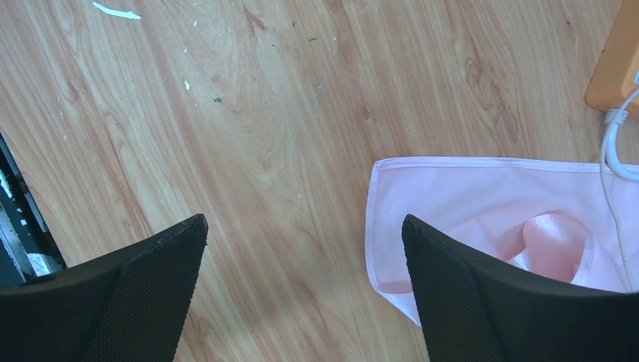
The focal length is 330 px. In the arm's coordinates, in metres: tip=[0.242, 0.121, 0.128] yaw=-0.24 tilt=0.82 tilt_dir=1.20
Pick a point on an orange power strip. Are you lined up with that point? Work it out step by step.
Orange power strip: pixel (616, 77)
Spot straight below the gripper: (289, 195)
Offset right in the image: about 0.260 m
Offset up in the image: about 0.095 m
Image right, in the arm's axes = (cos(yaw), sin(yaw)) = (cos(-0.24), sin(-0.24)) = (0.971, -0.238)
Image up, in the arm's axes = (-sin(yaw), cos(yaw)) = (0.238, 0.971)
Move = offset right * image right + offset up * image up = 0.260 * (0.971, -0.238) + 0.095 * (0.238, 0.971) = (0.275, 0.030) m
Target = tip + move = (0.242, 0.121) + (0.275, 0.030) = (0.517, 0.151) m
Distance to move = sqrt(0.275^2 + 0.030^2) = 0.277 m
Lined up (within 0.02 m)? 0.277 >= 0.02, so no
